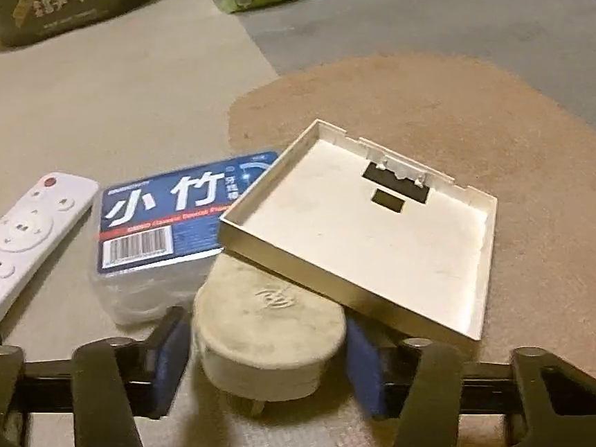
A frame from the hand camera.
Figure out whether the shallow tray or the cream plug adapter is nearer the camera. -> The cream plug adapter
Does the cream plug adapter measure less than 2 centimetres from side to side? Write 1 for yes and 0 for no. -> 0
